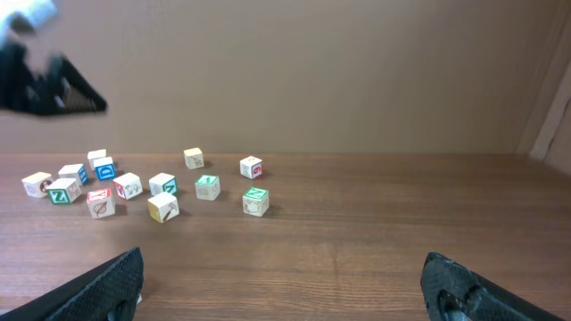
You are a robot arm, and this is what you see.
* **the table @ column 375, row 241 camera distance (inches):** 15.0
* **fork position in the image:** not in view
